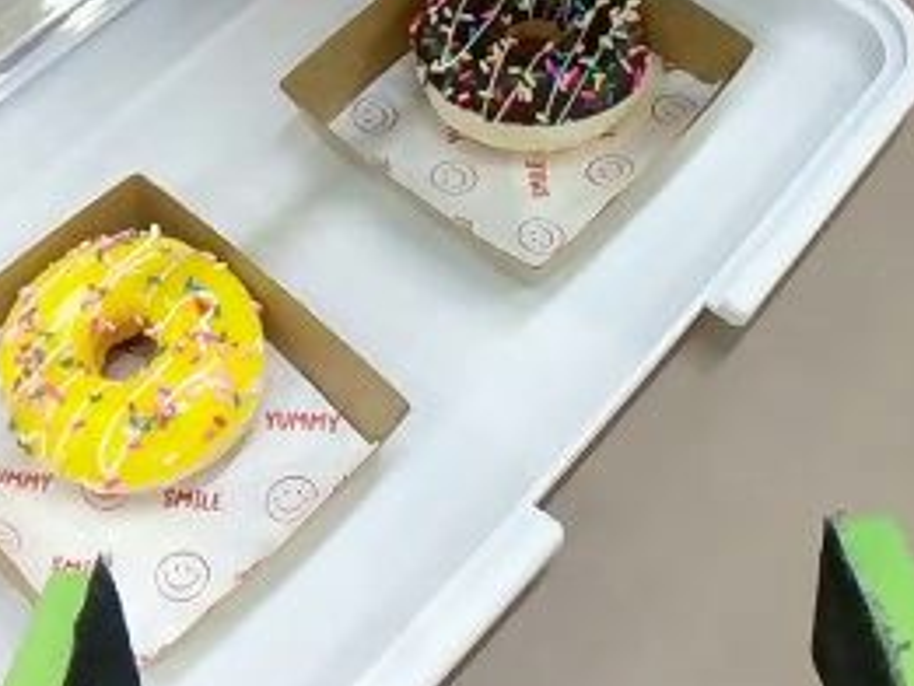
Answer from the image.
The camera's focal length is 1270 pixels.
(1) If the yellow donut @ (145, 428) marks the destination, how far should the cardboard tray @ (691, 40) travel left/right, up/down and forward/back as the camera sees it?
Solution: Left 20.0 centimetres, then down 13.9 centimetres, then back 11.3 centimetres.
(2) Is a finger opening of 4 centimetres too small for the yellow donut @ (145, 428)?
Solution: Yes.
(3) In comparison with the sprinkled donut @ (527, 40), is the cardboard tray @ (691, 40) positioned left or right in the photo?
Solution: Right.
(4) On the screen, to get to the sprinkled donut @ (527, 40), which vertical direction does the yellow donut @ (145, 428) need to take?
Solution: Up.
